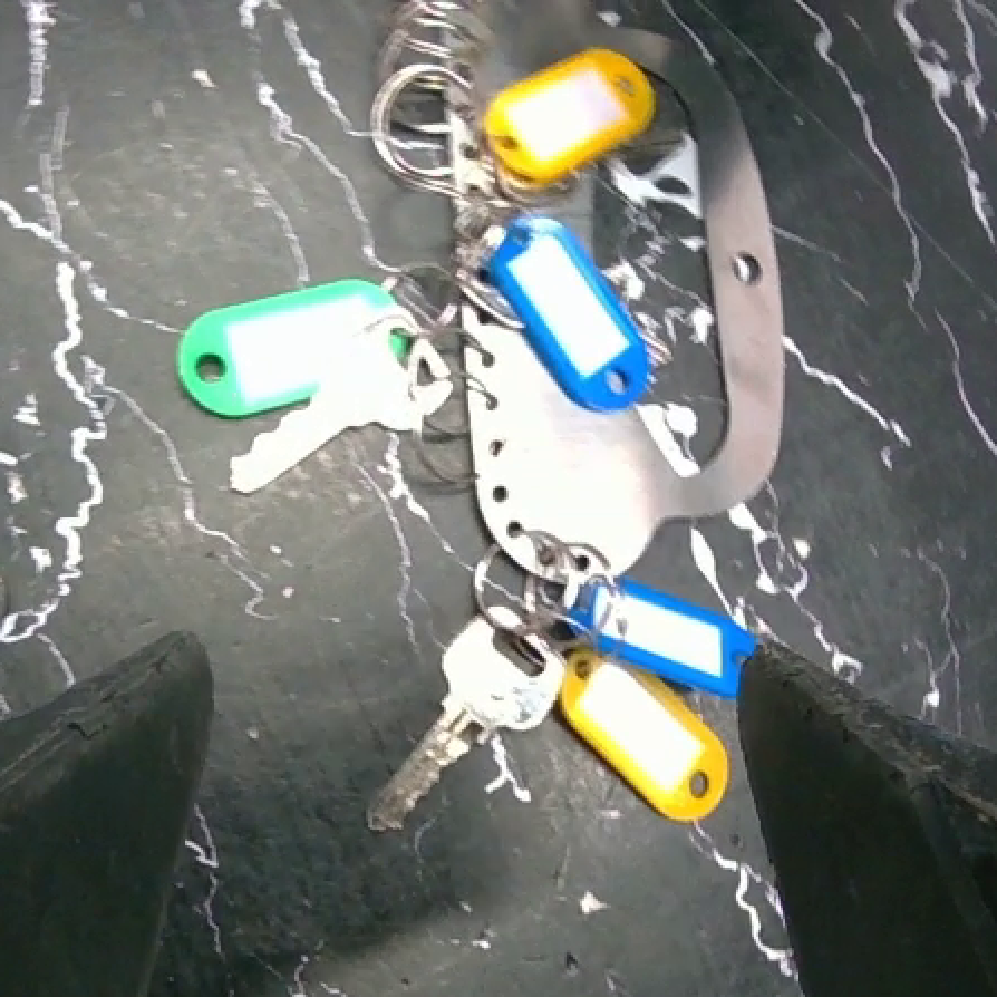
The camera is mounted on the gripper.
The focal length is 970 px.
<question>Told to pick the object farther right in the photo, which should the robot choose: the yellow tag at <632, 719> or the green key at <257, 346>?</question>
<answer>the yellow tag</answer>
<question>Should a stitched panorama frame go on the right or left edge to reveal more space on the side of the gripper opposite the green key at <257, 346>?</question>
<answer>right</answer>
